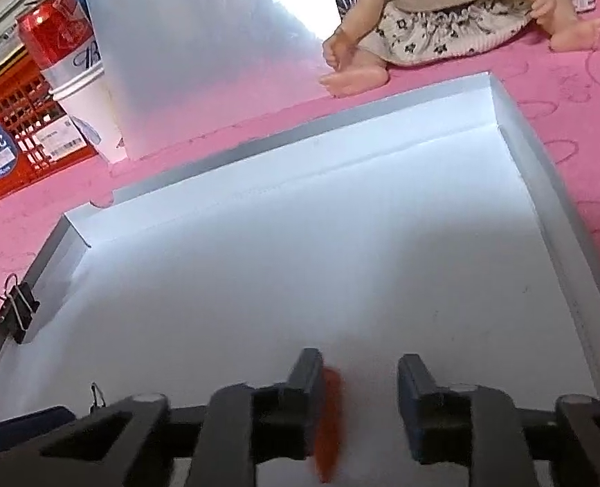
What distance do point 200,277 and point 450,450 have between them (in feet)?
0.65

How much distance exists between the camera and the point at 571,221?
158 mm

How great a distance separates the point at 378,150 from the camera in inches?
11.22

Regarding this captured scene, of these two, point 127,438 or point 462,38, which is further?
point 462,38

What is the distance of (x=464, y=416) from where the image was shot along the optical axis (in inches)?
3.59

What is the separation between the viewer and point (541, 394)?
0.486 ft

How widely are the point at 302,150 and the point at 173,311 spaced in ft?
0.38

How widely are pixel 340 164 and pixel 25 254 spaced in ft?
1.00

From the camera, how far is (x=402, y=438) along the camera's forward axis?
159 millimetres

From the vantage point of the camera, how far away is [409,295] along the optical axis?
0.20m

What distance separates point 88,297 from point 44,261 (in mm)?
45

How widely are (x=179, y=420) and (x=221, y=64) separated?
0.39 m

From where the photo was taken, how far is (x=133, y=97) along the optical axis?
444mm

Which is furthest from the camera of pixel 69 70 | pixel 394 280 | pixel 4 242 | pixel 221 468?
pixel 4 242

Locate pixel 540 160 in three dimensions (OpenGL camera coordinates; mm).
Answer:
(96, 34, -191)

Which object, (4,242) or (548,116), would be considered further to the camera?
(4,242)

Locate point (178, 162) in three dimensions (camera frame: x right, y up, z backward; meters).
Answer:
(-0.102, 0.067, -0.422)

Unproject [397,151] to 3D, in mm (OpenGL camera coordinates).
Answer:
(54, 51, -281)

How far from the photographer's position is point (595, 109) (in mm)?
253

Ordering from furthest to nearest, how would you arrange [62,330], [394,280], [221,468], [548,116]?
1. [62,330]
2. [548,116]
3. [394,280]
4. [221,468]

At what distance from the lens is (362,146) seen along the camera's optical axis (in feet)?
0.94

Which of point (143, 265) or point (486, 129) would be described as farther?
point (143, 265)

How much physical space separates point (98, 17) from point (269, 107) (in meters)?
0.19
